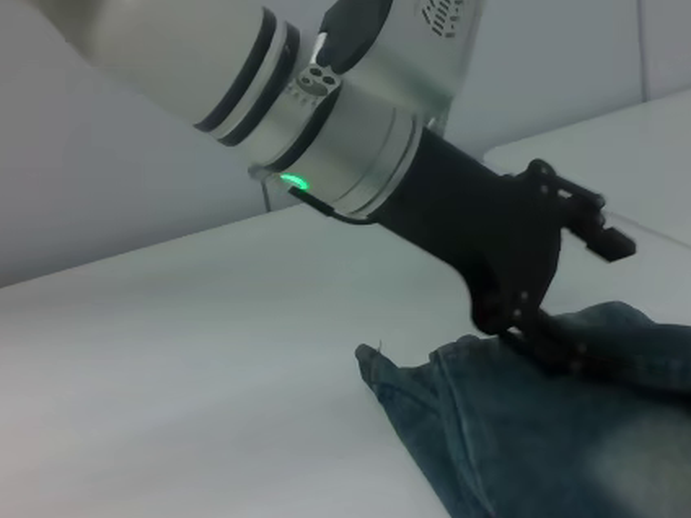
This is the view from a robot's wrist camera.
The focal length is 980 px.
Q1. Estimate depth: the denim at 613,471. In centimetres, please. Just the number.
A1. 43.1

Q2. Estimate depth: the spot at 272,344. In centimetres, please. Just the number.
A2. 60.4

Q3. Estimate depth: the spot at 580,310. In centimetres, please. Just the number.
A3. 55.6

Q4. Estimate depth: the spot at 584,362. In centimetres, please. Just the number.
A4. 49.7

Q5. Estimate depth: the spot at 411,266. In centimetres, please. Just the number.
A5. 67.6

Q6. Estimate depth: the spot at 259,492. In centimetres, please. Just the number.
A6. 46.7

